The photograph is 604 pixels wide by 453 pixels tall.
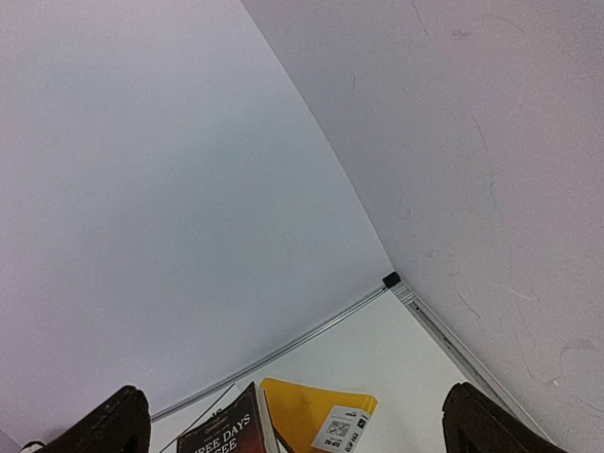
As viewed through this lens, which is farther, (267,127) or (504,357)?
(267,127)

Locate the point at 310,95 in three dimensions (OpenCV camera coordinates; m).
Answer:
(0.013, -0.191, 0.490)

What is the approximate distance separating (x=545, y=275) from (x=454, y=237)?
0.121m

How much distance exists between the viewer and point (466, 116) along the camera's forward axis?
0.584ft

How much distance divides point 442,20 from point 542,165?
0.279 feet

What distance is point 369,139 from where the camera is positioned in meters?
0.371

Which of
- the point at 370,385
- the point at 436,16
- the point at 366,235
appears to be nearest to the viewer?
the point at 436,16

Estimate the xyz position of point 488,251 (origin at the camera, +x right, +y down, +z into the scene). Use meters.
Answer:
(0.142, 0.019, 0.245)

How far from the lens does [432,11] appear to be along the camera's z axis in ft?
0.477

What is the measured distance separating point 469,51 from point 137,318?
0.671 meters

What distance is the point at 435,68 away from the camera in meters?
0.178

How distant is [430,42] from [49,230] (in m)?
0.651

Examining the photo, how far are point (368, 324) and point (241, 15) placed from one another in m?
0.551

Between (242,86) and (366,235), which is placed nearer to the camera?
(242,86)

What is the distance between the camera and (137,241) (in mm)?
571

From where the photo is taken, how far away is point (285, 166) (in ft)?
1.900

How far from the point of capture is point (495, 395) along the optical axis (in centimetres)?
35.1

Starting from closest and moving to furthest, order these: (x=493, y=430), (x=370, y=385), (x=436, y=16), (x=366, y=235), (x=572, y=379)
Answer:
(x=493, y=430)
(x=436, y=16)
(x=572, y=379)
(x=370, y=385)
(x=366, y=235)

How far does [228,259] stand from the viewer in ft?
2.005

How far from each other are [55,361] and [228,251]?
48.5 centimetres

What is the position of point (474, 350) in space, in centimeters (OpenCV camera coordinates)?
(22.9, 16.4, 41.3)

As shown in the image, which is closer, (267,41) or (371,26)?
(371,26)

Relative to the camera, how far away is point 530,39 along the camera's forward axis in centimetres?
10.2
